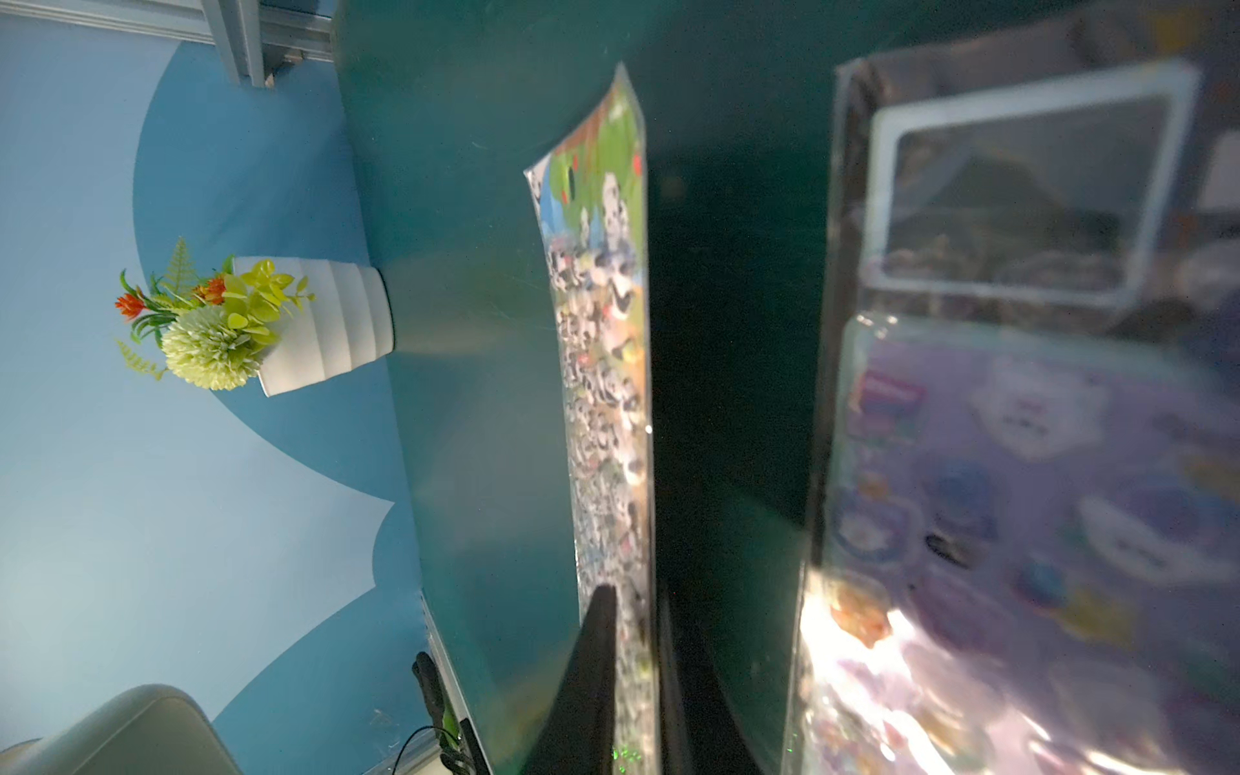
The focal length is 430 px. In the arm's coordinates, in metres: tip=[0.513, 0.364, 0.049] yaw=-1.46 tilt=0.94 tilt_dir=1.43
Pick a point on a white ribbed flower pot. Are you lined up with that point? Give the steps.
White ribbed flower pot: at (333, 337)
Where the gripper would land if lowered vertically: (732, 567)
Gap right in the picture ≈ -0.431 m
Gap up in the picture ≈ -0.003 m
Picture right, in the arm's axes = (cos(yaw), sin(yaw)) = (cos(-1.46), sin(-1.46)) = (0.111, -0.994)
Picture up, in the arm's axes = (-sin(yaw), cos(yaw)) = (0.994, 0.111)
Move = gap right · picture right + gap up · picture up = -0.431 · (0.111, -0.994) + (-0.003) · (0.994, 0.111) = (-0.051, 0.428) m
Target = tip + move = (0.513, 0.364) + (-0.051, 0.428) = (0.462, 0.792) m
Length of the move = √((-0.051)² + 0.428²) = 0.431 m
Lined up (within 0.02 m)? 0.431 ≥ 0.02, so no
